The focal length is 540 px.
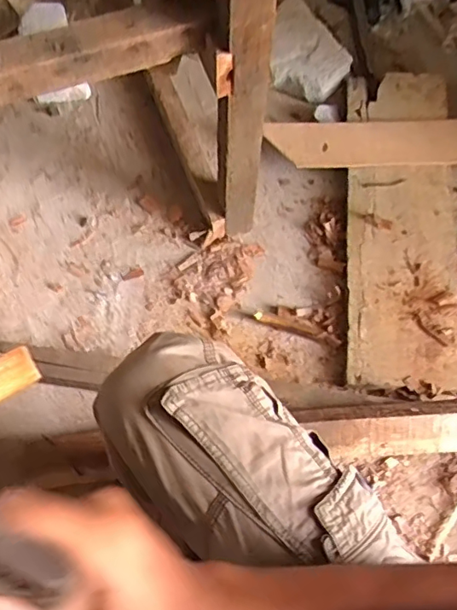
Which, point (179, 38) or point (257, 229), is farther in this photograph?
point (257, 229)

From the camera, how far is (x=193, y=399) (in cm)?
43.8

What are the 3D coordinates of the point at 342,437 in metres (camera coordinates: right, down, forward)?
(0.158, 0.185, 0.735)

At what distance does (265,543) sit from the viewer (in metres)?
0.40

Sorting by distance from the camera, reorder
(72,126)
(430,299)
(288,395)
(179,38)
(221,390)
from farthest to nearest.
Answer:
(72,126) > (430,299) > (288,395) > (179,38) > (221,390)

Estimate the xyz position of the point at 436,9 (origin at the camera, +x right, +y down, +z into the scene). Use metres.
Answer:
(0.431, -0.602, 1.260)

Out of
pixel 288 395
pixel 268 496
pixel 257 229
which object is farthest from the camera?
pixel 257 229

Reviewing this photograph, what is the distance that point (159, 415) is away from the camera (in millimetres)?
438

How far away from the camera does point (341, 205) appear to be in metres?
1.03

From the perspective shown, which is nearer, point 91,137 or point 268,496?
point 268,496

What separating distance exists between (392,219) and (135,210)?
46.3 centimetres

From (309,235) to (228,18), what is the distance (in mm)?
424

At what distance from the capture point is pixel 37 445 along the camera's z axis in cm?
72.8

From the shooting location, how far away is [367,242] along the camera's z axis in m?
0.97

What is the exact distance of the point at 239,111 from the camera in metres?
0.79

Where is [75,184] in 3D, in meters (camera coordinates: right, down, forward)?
(-0.294, -0.223, 1.073)

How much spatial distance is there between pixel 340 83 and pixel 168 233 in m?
0.47

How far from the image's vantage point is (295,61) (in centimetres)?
115.7

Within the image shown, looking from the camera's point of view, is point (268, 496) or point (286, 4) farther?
point (286, 4)

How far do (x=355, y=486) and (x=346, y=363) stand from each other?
45.5 centimetres

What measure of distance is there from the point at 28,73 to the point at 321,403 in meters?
0.57

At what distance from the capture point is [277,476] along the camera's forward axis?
0.42m

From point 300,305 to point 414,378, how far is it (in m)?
0.23
